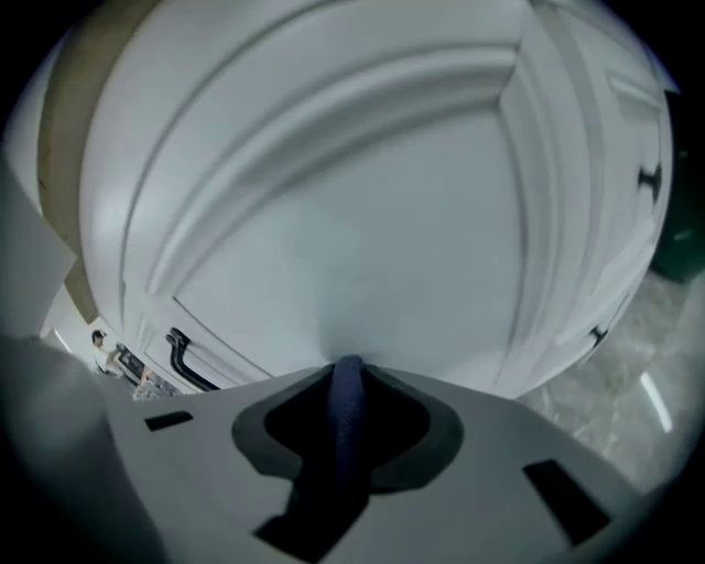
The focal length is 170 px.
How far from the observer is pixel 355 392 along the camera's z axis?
8.4cm
